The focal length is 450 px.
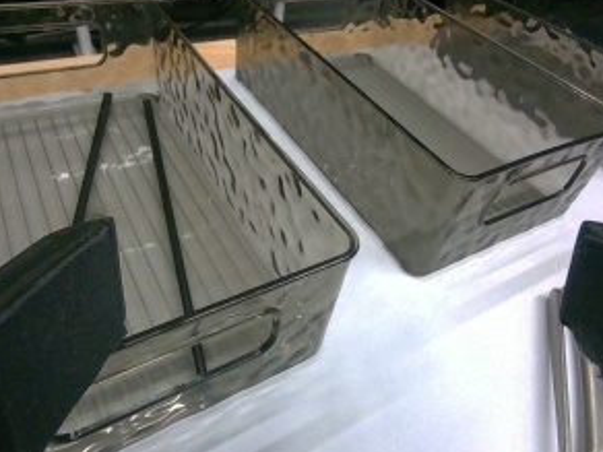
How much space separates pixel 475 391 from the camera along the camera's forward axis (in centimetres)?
21.7

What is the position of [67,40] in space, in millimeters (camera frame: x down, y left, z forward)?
(-691, 871, 1642)

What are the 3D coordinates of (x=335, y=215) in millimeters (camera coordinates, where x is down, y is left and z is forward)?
(-4, -13, 179)

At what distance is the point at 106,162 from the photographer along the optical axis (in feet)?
0.964

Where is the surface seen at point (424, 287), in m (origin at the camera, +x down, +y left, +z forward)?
(0.036, -0.070, 0.258)

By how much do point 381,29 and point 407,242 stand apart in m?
0.268

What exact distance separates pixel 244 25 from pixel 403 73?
15.9 centimetres

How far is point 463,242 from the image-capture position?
0.258 metres

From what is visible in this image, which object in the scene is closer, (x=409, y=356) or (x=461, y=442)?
(x=461, y=442)

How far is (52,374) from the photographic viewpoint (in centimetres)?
6.7

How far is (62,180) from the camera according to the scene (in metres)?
0.278

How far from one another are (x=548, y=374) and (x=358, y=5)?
34.8cm

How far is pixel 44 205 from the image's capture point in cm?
26.1

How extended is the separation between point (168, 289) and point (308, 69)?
166mm

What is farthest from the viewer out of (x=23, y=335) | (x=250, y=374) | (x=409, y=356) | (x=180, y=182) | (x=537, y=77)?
(x=537, y=77)

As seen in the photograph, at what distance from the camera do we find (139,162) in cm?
29.8

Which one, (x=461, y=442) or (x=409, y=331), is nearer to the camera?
(x=461, y=442)

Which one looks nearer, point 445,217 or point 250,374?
point 250,374

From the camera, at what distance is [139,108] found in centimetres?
34.1

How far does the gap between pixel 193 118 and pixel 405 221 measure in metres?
0.152

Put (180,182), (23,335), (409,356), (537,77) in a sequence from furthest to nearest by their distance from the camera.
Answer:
(537,77) → (180,182) → (409,356) → (23,335)

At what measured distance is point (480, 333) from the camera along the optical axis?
0.792ft

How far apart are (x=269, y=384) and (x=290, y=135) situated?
0.199 metres
